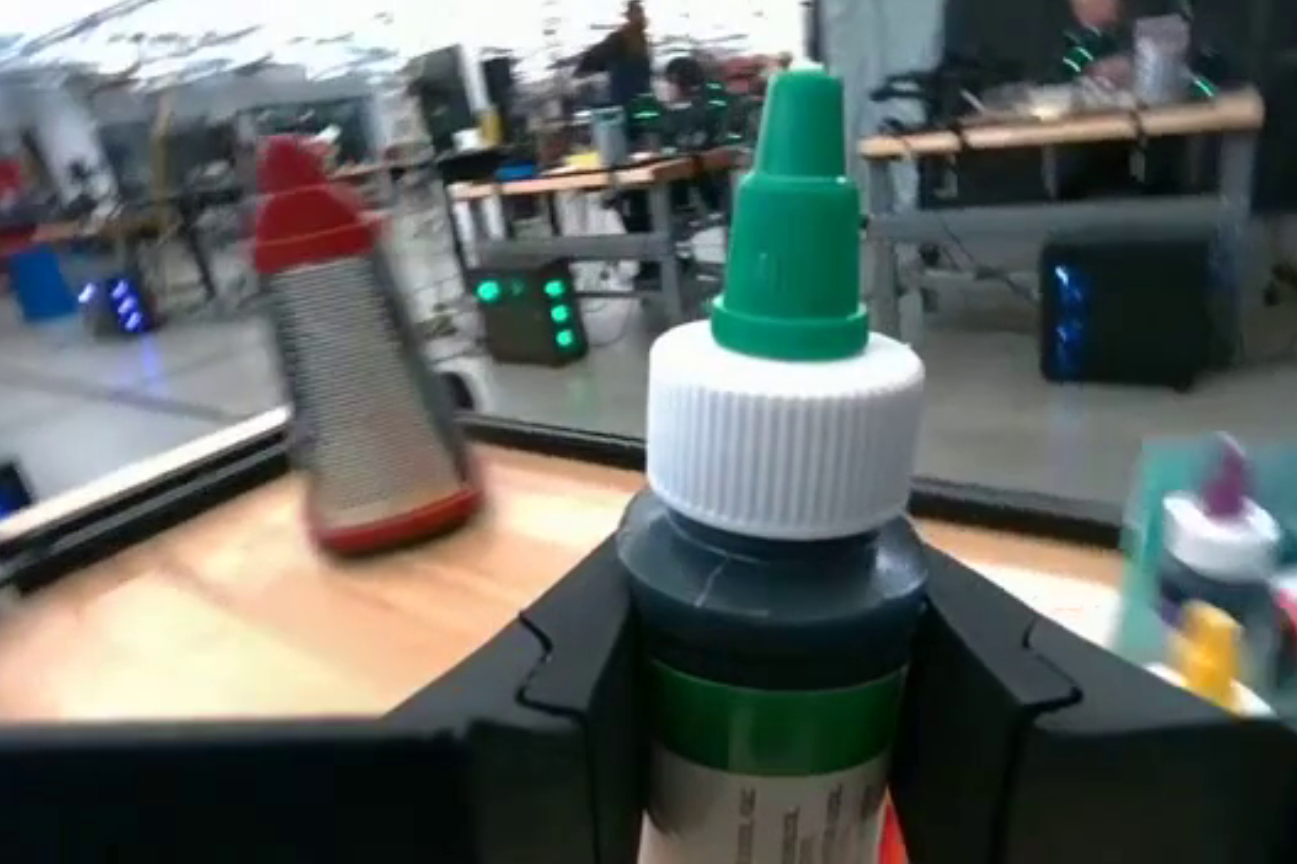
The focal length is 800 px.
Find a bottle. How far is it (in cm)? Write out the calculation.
Location: (774, 555)
Opposite edges: (648, 467), (911, 467)
Size in the image = 911 - 648 = 263 px
Actual size ≈ 2.6 cm
Depth = focal length × actual size / size in the image = 800 × 2.6 / 263 = 7.9 cm
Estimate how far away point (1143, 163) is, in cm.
262.5
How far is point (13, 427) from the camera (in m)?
4.07
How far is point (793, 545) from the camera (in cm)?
7.7
